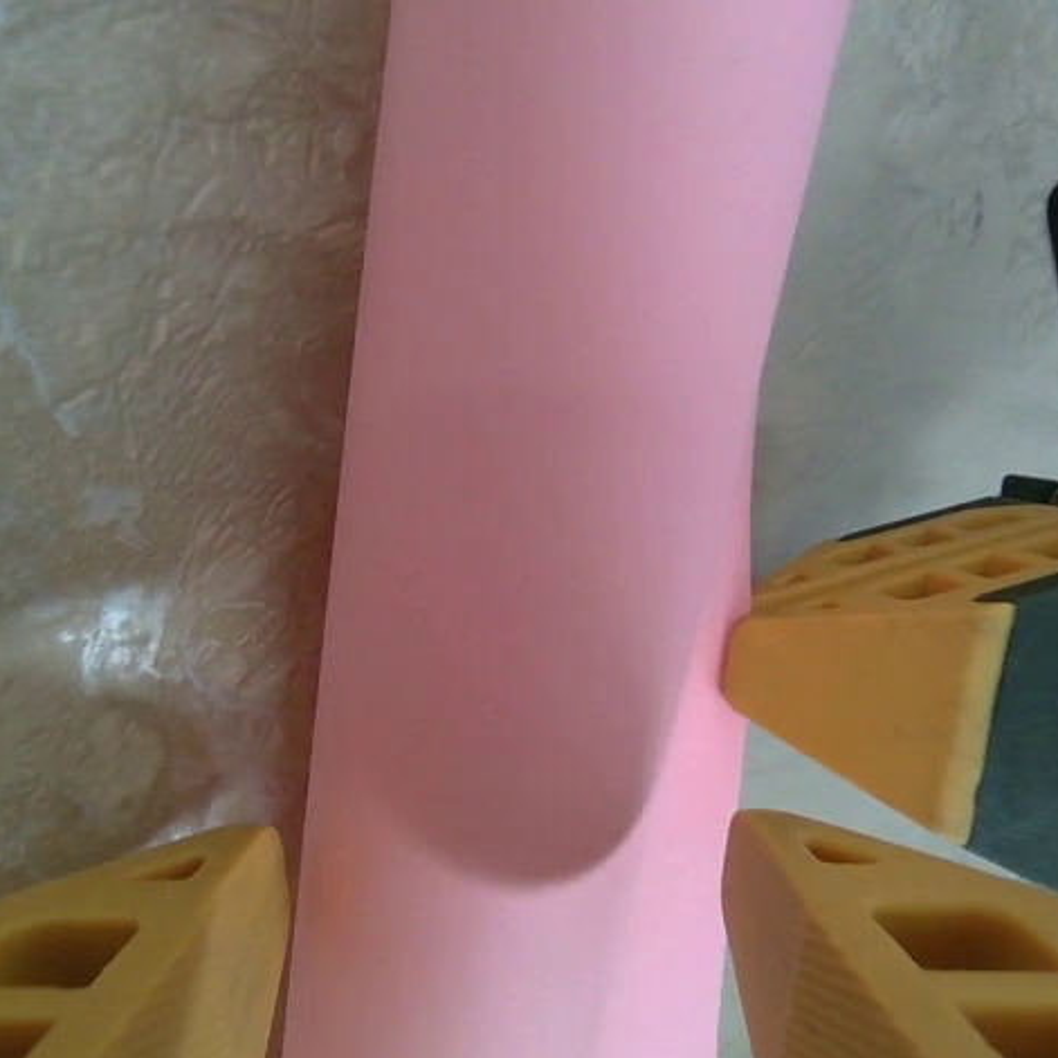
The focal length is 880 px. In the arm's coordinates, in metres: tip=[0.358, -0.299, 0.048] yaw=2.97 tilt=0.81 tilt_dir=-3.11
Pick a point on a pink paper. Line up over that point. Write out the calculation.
Pink paper: pixel (591, 174)
Where the gripper would land: (334, 747)
Error right in the picture: about 0.006 m
Error up in the picture: about 0.067 m
Picture right, in the arm's axes = (cos(yaw), sin(yaw)) = (cos(2.97), sin(2.97)) = (-0.985, 0.171)
Picture up, in the arm's axes = (-sin(yaw), cos(yaw)) = (-0.171, -0.985)
Move = error right * picture right + error up * picture up = 0.006 * (-0.985, 0.171) + 0.067 * (-0.171, -0.985) = (-0.017, -0.065) m
Target = tip + move = (0.358, -0.299) + (-0.017, -0.065) = (0.341, -0.364) m
Distance to move = sqrt((-0.017)^2 + (-0.065)^2) = 0.067 m
Already lined up (within 0.02 m)? 0.067 >= 0.02, so no
